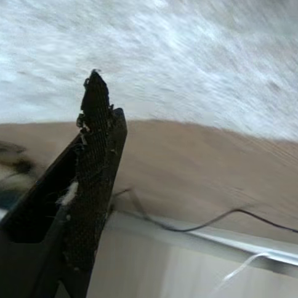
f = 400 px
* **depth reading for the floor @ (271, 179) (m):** 0.48
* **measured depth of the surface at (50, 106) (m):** 0.41
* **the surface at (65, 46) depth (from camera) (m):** 0.27
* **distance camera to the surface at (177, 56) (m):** 0.24
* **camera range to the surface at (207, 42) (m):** 0.22
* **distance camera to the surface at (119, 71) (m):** 0.28
